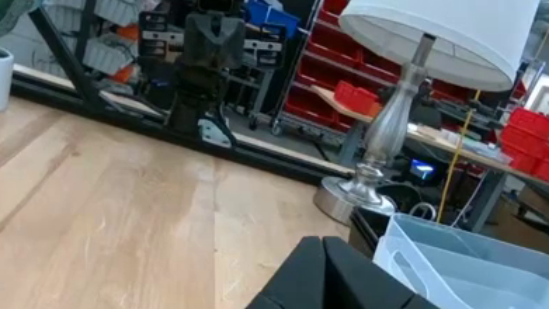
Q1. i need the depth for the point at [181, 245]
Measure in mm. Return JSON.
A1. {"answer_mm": 452}

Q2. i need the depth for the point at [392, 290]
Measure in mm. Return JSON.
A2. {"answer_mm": 74}

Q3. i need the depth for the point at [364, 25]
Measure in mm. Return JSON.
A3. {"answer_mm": 668}

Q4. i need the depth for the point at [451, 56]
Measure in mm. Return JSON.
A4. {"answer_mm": 656}

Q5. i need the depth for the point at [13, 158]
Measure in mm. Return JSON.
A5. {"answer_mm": 499}

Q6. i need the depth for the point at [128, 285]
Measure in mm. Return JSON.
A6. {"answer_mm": 364}

